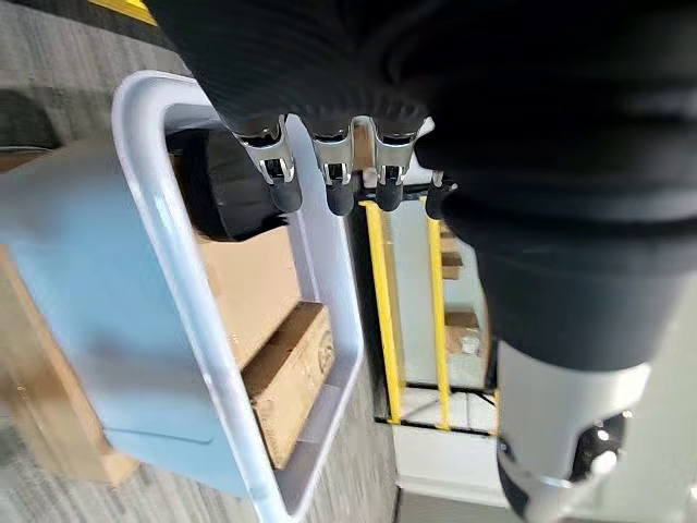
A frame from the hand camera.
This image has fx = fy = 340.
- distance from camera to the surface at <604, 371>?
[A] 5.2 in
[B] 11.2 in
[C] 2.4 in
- [C] 2.4 in
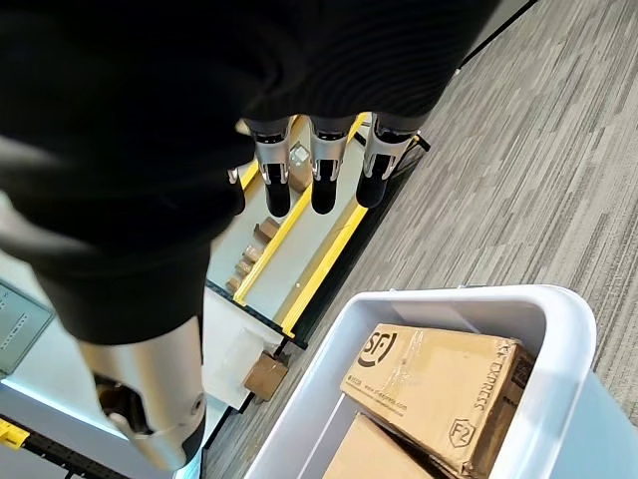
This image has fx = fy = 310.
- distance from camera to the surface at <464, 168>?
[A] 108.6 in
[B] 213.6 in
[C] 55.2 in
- [C] 55.2 in
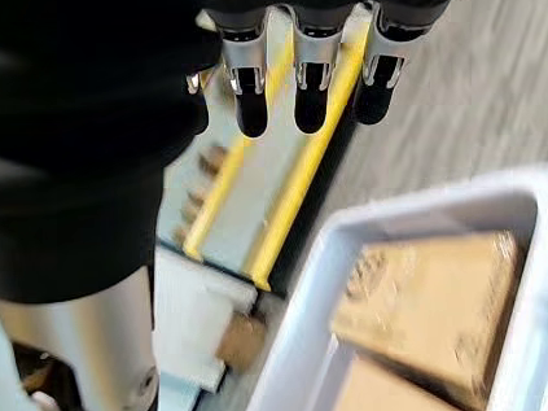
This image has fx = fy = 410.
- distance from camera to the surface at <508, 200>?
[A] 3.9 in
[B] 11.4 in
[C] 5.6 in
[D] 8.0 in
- [B] 11.4 in
